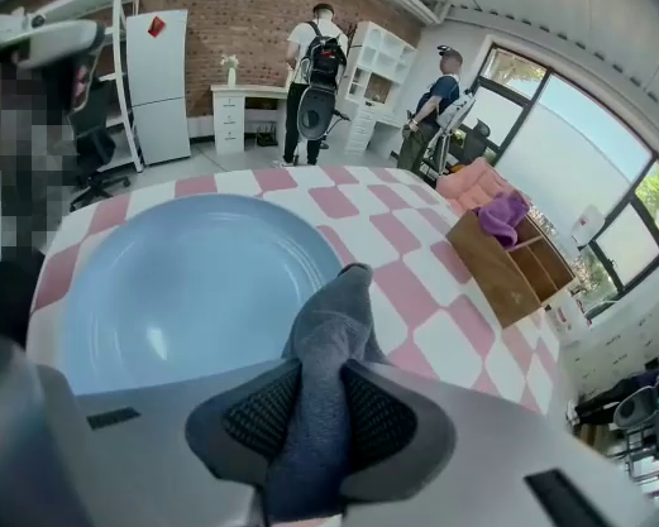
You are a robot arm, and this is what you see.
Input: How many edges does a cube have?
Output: A cube has twelve edges.
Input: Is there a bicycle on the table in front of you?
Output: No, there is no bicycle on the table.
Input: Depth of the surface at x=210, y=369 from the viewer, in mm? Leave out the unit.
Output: 113
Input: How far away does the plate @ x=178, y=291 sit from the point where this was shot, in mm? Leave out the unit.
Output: 138
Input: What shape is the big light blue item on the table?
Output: It is round.
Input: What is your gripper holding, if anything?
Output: My gripper is holding a dark grey-blue cloth.
